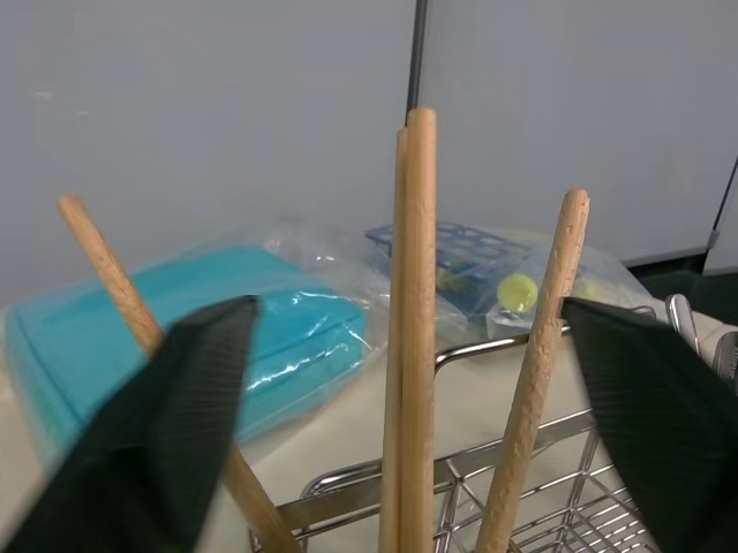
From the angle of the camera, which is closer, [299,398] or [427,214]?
[427,214]

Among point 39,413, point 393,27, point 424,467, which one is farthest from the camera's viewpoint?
point 393,27

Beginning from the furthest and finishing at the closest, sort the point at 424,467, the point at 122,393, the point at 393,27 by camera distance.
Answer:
the point at 393,27, the point at 424,467, the point at 122,393

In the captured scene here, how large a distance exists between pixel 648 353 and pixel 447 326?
1.082 feet

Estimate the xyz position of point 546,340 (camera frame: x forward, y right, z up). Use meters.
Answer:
(0.113, 0.044, -0.015)

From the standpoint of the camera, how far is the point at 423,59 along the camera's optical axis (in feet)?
2.606

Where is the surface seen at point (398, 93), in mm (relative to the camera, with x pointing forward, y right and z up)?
(816, 50, 334)

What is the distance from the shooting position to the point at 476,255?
0.489m

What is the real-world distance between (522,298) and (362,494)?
0.311 meters

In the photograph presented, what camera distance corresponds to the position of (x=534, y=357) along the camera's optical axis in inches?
4.46

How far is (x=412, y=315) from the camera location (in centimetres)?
10.4

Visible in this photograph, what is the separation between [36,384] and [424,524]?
26.2 cm

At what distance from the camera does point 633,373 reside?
7.5 centimetres

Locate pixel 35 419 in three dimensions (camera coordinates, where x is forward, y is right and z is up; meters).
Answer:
(0.256, -0.191, -0.080)

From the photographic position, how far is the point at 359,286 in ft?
1.425

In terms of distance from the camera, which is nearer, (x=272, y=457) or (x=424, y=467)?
(x=424, y=467)

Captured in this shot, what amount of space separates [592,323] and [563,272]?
0.027m

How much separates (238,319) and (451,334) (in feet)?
1.084

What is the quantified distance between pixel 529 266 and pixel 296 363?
265 millimetres

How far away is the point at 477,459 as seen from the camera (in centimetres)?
13.8

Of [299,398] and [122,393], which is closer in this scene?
[122,393]

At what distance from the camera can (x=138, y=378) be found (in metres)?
0.067

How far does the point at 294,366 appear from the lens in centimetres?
30.5
